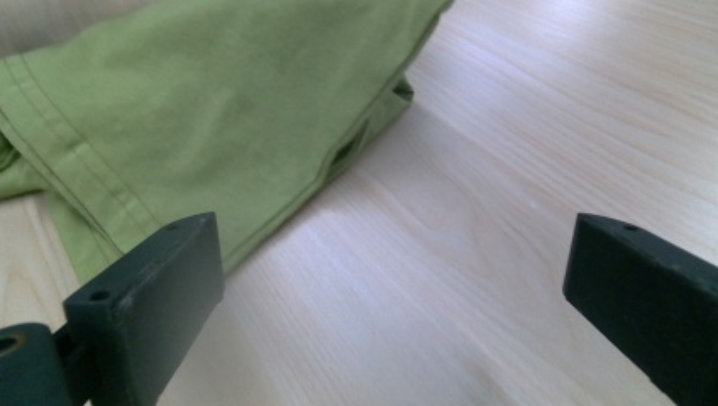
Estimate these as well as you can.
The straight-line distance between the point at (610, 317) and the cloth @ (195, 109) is 181 mm.
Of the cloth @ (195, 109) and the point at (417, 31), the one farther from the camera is the cloth @ (195, 109).
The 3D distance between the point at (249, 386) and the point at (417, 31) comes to 154 mm.
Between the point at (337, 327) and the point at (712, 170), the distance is 204 mm.
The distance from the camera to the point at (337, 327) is 142 mm.
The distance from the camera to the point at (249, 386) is 130 mm.
